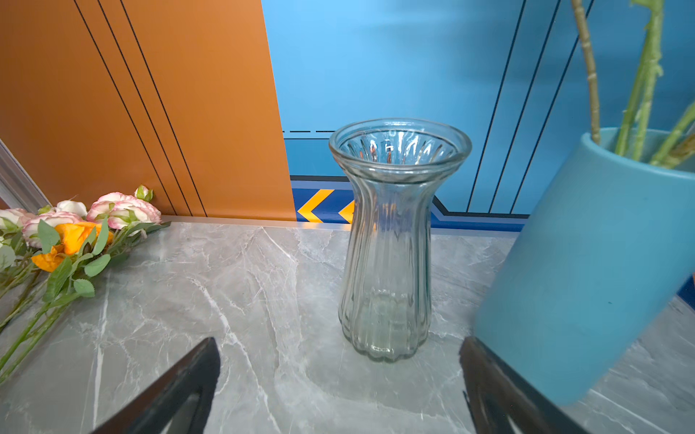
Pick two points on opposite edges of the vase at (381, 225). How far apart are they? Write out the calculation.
Actual span: about 22.6 cm
Edge pixels: (353, 344), (406, 119)
Span in the image = sqrt((406 - 353)^2 + (344 - 119)^2) = 231 px
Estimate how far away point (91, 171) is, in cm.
50.8
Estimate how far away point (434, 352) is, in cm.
26.8
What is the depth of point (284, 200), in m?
0.482
